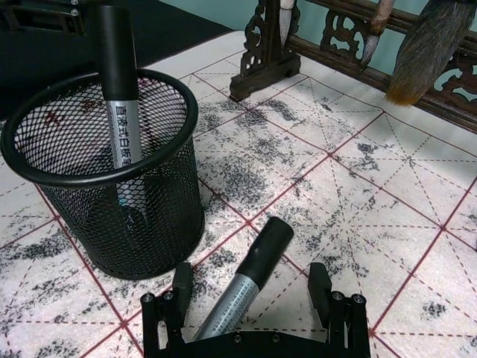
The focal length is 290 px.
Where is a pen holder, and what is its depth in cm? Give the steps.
Pixel: (55, 141)
Edges: (60, 82), (197, 241)
Size in the image = sqrt((197 - 60)^2 + (241 - 82)^2) = 210 px
True size ≈ 12.6 cm
Depth = focal length * true size / size in the image = 290 * 12.6 / 210 = 17.4 cm
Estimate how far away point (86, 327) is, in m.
0.17
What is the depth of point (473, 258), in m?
0.20
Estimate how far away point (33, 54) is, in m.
0.37
